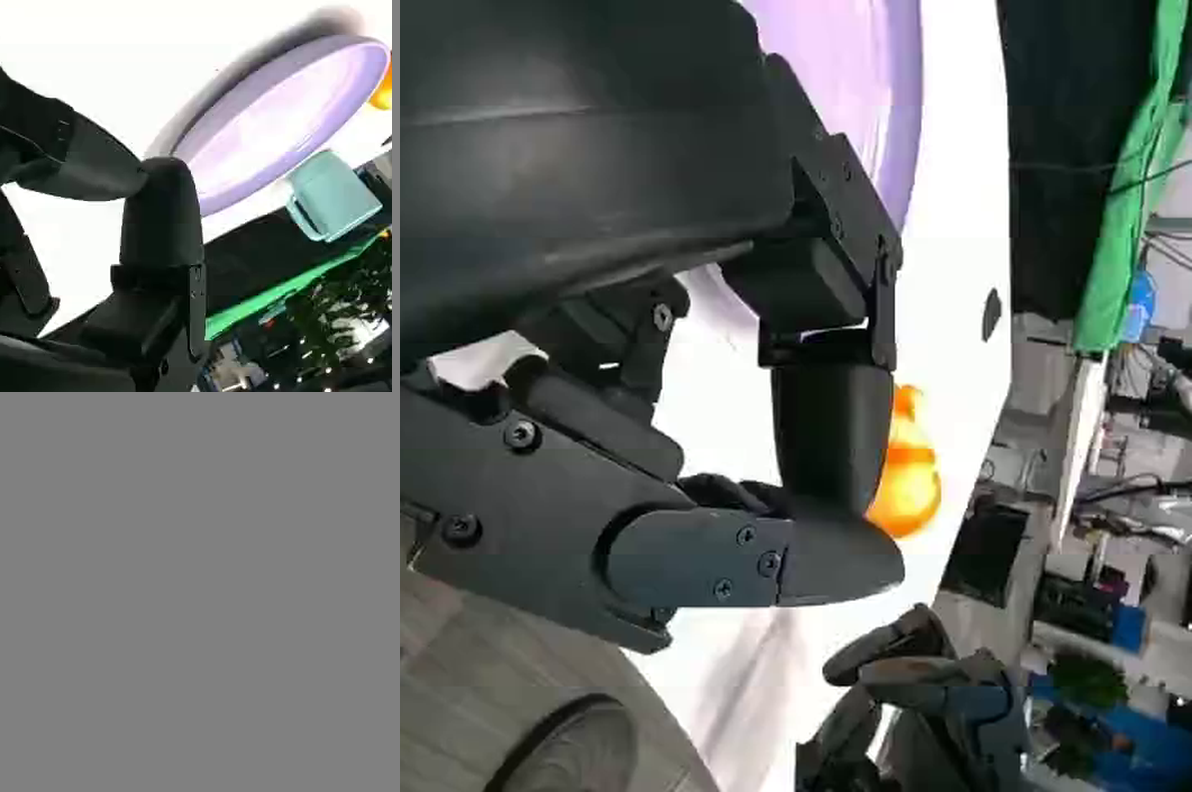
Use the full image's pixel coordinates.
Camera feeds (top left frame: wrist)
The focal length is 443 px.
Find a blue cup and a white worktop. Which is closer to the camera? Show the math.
Blue cup: at (333, 204), depth ≈ 52.4 cm
White worktop: at (120, 57), depth ≈ 20.3 cm
Comparison: 20.3 < 52.4
Closer to the camera: white worktop
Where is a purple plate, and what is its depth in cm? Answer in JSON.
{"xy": [276, 115], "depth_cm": 34.3}
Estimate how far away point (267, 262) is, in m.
1.020
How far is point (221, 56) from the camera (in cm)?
24.0
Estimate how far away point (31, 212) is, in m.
0.284
